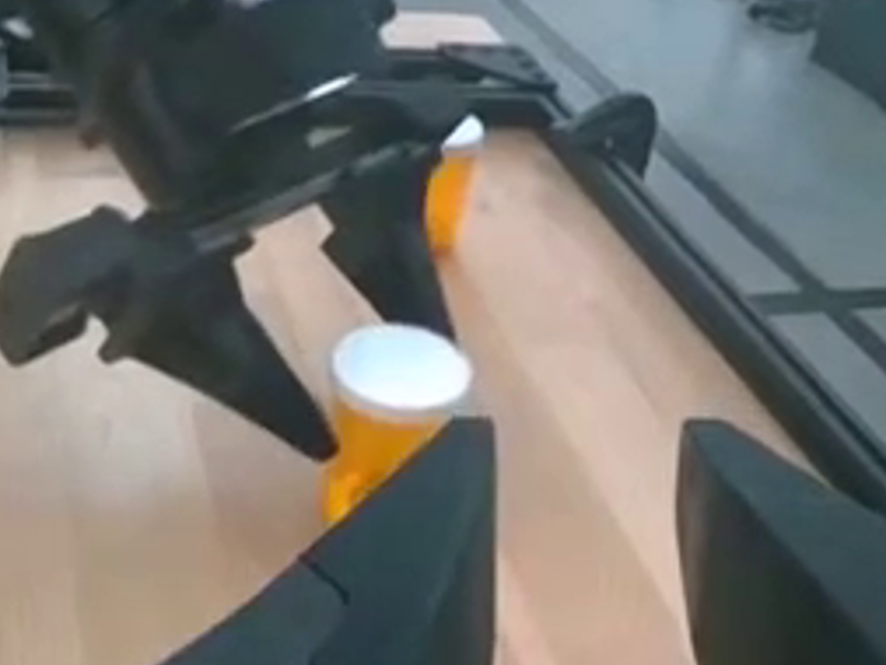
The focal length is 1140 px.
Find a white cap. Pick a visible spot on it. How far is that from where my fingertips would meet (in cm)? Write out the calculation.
Where the fingertips would meet: at (589, 500), depth ≈ 10.9 cm
White cap: at (400, 376), depth ≈ 35.9 cm
Forward = object depth - fingertip depth = 35.9 - 10.9 = 25.0 cm
Right of the fingertips ≈ -3.5 cm
Down from the fingertips ≈ 0.4 cm
Distance = sqrt(forward^2 + right^2 + down^2) = sqrt(25.0^2 + (-3.5)^2 + 0.4^2) = 25.2 cm
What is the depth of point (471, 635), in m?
0.09
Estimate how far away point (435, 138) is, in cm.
41.3
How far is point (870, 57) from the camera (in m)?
3.56
